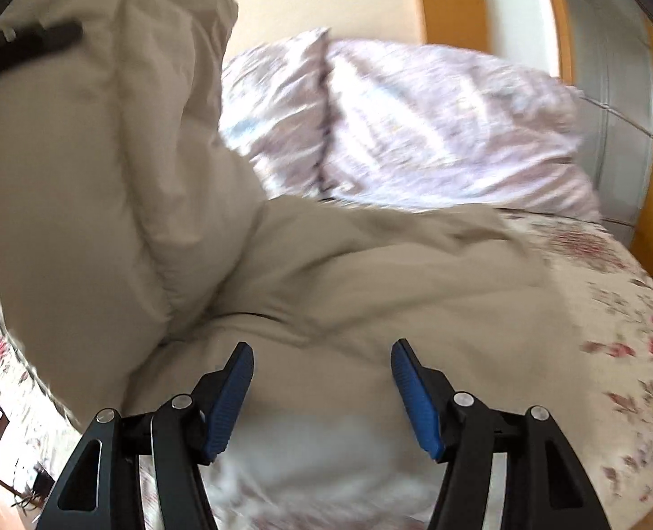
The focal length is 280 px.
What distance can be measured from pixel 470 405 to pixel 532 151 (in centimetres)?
49.8

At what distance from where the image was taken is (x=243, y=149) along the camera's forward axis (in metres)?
0.451

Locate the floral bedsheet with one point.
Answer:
(629, 343)

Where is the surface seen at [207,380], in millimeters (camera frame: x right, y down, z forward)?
(-40, 39, 83)

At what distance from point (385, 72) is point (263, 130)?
0.812 ft

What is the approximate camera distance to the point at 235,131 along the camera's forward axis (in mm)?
467

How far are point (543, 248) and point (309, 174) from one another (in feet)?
1.294

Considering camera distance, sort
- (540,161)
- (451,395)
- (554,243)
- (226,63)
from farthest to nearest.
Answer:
(226,63), (540,161), (554,243), (451,395)

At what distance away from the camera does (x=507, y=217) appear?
0.384 meters

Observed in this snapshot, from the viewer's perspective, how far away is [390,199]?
1.478 ft

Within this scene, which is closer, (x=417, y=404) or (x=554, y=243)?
(x=417, y=404)

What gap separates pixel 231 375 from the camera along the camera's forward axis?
8.8 cm

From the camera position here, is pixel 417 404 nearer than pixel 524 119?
Yes

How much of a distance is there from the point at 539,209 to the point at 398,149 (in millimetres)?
280

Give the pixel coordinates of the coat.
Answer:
[323,271]

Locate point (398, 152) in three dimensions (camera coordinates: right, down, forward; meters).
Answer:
(0.121, -0.188, 0.428)

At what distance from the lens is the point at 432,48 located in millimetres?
379

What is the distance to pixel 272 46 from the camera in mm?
449

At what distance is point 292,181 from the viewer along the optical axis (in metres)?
0.457
